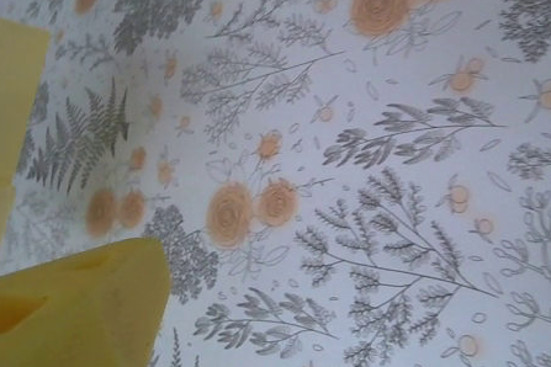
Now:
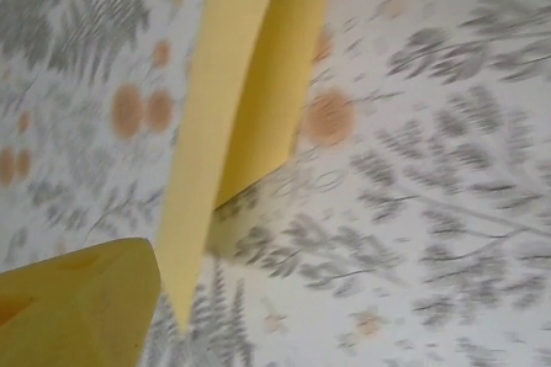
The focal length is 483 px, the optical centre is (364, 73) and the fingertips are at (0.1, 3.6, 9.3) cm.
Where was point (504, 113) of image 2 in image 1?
[406, 188]
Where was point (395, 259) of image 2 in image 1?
[328, 316]
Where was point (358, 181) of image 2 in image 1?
[299, 253]
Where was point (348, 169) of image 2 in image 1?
[291, 243]
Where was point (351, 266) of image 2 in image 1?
[294, 328]
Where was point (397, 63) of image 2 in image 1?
[329, 155]
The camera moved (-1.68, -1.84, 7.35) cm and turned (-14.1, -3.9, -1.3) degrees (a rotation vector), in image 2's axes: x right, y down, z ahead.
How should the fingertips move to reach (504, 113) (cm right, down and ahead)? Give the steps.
Match in image 1: (406, 188)
Lens distortion: small
Corrected for the turn = (406, 188) rotated by (14.1, 3.9, 1.3) degrees = (437, 69)
Disparity in x = 437 − 504 = -67 px
Pixels from centre = 437 − 364 = 73 px
Depth = (focal length × move right − pixels from centre × move ahead) / disparity = (483 × (-1.68) − 73 × 7.35) / (-67) = (-811.44 − 536.55) / (-67) = -1347.99 / (-67) = 20.1 cm
Right of the camera = (x − centre x) × depth / focal length = (504 − 364) × 20.1 / 483 = 5.8 cm
Down from the camera = (y − centre y) × depth / focal length = (113 − 73) × 20.1 / 483 = 1.7 cm
Offset = (right, down, depth) − fingertips = (5.8, 1.7, 20.1) − (0.1, 3.6, 9.3) = (5.7, -1.9, 10.8) cm
Would the fingertips close on that exact spot? no
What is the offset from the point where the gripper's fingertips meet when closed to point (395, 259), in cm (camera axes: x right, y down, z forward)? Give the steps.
Match in image 1: (328, 316)
Lens distortion: small
Corrected for the turn = (328, 316) rotated by (14.1, 3.9, 1.3) degrees = (359, 180)
Disparity in y = 180 − 259 = -79 px
Pixels from centre = 180 − 73 = 107 px
Depth = (focal length × move down − pixels from centre × move ahead) / disparity = (483 × (-1.84) − 107 × 7.35) / (-79) = (-888.72 − 786.45) / (-79) = -1675.17 / (-79) = 21.2 cm
Right of the camera = (x − centre x) × depth / focal length = (395 − 364) × 21.2 / 483 = 1.4 cm
Down from the camera = (y − centre y) × depth / focal length = (259 − 73) × 21.2 / 483 = 8.2 cm
Offset = (right, down, depth) − fingertips = (1.4, 8.2, 21.2) − (0.1, 3.6, 9.3) = (1.3, 4.6, 11.9) cm
Would the fingertips close on that exact spot? no
